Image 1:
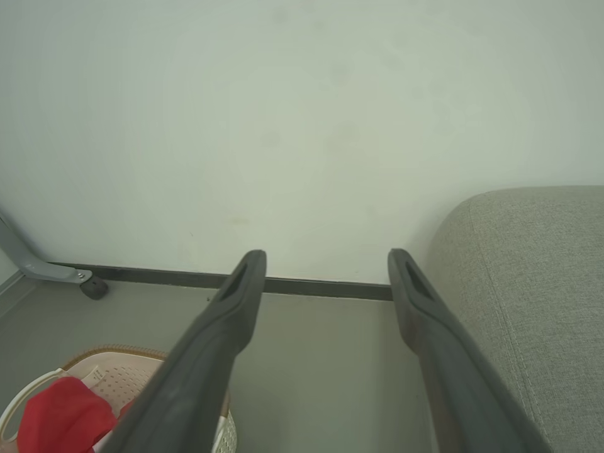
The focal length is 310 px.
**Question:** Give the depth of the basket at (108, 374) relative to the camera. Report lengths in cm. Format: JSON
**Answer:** {"value_cm": 53.5}

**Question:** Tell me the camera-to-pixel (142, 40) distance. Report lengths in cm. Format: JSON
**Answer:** {"value_cm": 49.2}

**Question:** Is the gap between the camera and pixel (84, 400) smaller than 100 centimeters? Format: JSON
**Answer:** {"value": true}

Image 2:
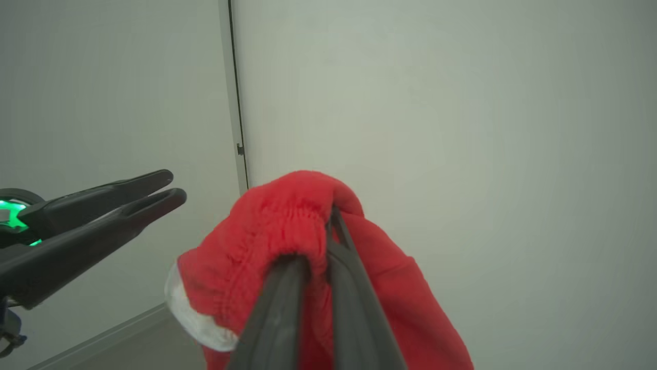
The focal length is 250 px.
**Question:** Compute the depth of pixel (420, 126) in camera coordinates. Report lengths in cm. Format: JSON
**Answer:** {"value_cm": 43.9}

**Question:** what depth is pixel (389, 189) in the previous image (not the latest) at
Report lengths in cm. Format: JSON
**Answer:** {"value_cm": 52.5}

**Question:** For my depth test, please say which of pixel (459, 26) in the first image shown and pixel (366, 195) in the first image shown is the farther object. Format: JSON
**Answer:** {"value": "pixel (366, 195) in the first image shown"}

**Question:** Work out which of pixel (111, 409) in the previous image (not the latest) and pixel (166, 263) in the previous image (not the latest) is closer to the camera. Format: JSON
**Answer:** {"value": "pixel (111, 409) in the previous image (not the latest)"}

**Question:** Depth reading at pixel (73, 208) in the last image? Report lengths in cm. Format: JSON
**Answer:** {"value_cm": 14.8}

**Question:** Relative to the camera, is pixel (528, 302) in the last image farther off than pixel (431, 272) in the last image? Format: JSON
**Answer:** {"value": false}

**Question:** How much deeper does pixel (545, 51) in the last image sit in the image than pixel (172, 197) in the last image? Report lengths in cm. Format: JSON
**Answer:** {"value_cm": 11.7}

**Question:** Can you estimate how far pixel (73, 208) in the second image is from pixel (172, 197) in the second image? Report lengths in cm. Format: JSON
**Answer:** {"value_cm": 5.6}

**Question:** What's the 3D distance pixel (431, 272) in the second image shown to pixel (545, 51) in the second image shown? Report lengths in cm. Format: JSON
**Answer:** {"value_cm": 39.0}

